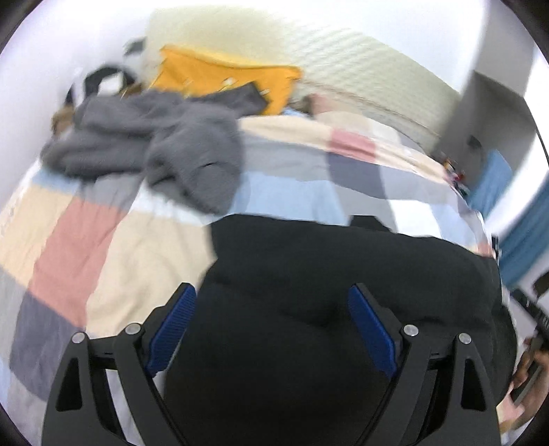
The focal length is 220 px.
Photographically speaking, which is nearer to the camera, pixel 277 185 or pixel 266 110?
pixel 277 185

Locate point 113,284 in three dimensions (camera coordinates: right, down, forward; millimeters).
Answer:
(-220, 84, 226)

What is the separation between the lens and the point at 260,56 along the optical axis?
0.748 m

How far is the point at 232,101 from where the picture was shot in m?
0.654

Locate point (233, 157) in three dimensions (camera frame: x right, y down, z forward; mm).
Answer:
(-81, -130, 407)

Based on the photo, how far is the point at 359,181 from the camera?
0.549 metres

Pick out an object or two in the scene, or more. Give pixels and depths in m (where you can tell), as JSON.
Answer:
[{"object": "yellow garment", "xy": [224, 77], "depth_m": 0.709}, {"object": "checked bedspread", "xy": [98, 242], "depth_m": 0.267}, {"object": "large black garment", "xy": [325, 277]}, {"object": "crumpled grey garment", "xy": [161, 147], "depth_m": 0.335}, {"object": "cream headboard", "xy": [360, 67], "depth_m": 0.760}]

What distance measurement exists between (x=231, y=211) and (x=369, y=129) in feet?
2.241

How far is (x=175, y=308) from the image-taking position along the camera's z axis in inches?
3.28

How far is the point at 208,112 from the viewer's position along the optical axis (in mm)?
467

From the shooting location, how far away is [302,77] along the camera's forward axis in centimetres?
82.1

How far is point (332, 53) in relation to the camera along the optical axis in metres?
0.731

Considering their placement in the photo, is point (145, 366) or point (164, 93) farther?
point (164, 93)

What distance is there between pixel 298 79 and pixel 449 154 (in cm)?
110.3

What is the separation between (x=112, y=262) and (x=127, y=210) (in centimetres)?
11.2

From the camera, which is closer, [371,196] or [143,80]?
[371,196]

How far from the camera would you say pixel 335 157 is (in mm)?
595

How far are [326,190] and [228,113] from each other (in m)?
0.303
